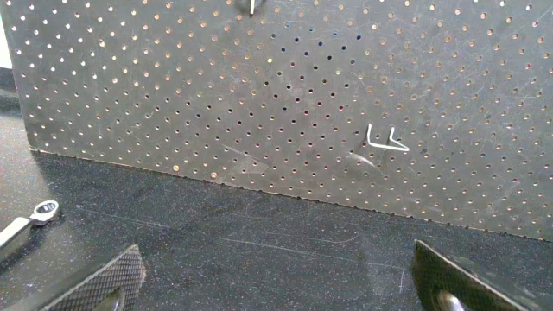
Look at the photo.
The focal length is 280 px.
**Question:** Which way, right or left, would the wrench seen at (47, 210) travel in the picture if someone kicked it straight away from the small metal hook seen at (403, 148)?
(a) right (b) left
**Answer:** (b) left

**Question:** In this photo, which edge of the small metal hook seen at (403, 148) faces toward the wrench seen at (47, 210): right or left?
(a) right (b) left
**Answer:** (b) left

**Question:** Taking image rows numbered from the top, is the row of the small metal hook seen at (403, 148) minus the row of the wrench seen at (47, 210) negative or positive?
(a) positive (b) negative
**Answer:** (b) negative

